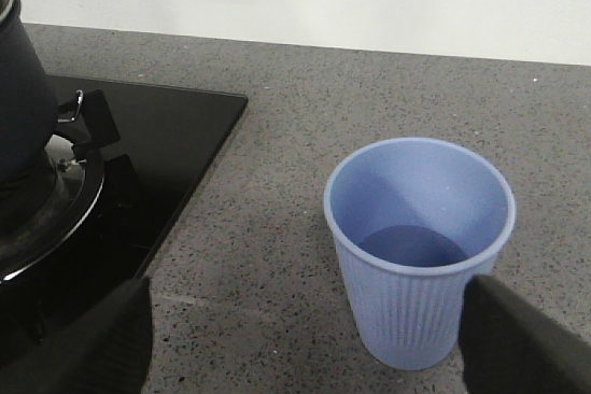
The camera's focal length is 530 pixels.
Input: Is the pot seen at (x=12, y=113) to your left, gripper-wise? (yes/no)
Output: yes
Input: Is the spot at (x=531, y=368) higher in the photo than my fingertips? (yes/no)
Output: no
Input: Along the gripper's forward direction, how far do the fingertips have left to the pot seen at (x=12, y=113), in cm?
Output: 21cm
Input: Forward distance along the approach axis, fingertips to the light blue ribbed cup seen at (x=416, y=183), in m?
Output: 0.16m
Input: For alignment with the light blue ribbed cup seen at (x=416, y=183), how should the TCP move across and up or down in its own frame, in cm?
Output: right 6cm, down 3cm
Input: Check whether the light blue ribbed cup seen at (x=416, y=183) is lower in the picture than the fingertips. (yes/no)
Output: no
